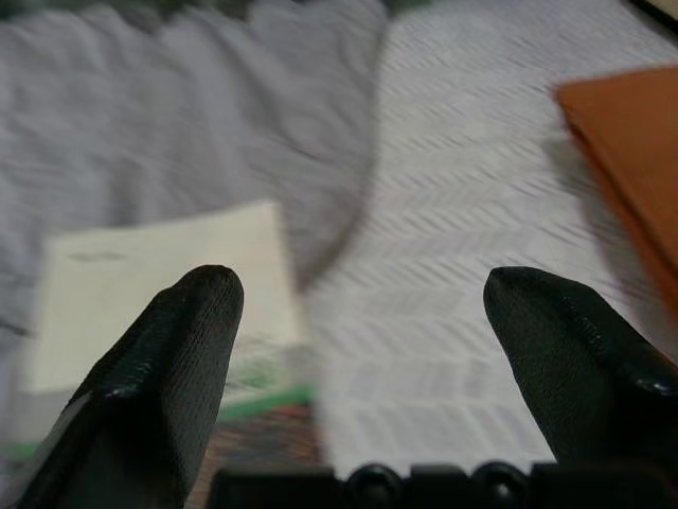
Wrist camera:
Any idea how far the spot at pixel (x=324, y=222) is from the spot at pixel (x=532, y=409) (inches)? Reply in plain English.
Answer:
The distance of the spot at pixel (x=324, y=222) from the spot at pixel (x=532, y=409) is about 14.0 inches.
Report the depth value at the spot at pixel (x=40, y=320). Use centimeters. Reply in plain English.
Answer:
Relative to the camera, the spot at pixel (x=40, y=320) sits at a depth of 33.5 centimeters.
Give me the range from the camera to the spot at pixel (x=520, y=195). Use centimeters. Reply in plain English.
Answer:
Measured from the camera, the spot at pixel (x=520, y=195) is 47.3 centimeters away.
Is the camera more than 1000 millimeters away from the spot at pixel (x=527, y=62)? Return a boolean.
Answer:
False
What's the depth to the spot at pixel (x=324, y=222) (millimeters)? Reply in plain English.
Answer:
Relative to the camera, the spot at pixel (x=324, y=222) sits at a depth of 430 millimeters.
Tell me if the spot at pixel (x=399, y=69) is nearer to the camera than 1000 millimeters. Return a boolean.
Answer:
True
